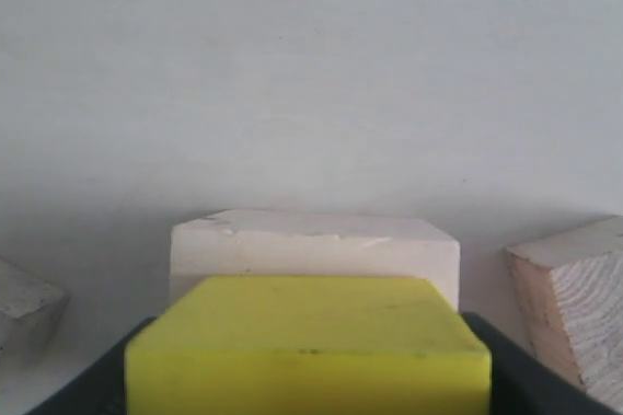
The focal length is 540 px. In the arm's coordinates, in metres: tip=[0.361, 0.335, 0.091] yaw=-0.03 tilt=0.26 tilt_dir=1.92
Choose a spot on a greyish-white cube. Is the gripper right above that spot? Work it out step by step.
Greyish-white cube: pixel (7, 309)
Spot straight below the gripper: (310, 357)
Gap right in the picture ≈ -0.120 m
Gap up in the picture ≈ -0.019 m, after correcting for the viewing angle (in raw pixels, the point is above the landing spot)
Picture right, in the arm's axes = (cos(yaw), sin(yaw)) = (cos(-0.03), sin(-0.03)) = (1.000, -0.030)
Picture up, in the arm's axes = (-sin(yaw), cos(yaw)) = (0.030, 1.000)
Move = gap right · picture right + gap up · picture up = -0.120 · (1.000, -0.030) + (-0.019) · (0.030, 1.000) = (-0.121, -0.015) m
New position = tip + move = (0.361, 0.335) + (-0.121, -0.015) = (0.240, 0.320) m
Length of the move = √((-0.121)² + (-0.015)²) = 0.122 m
Lined up (within 0.02 m)? 0.122 ≥ 0.02, so no
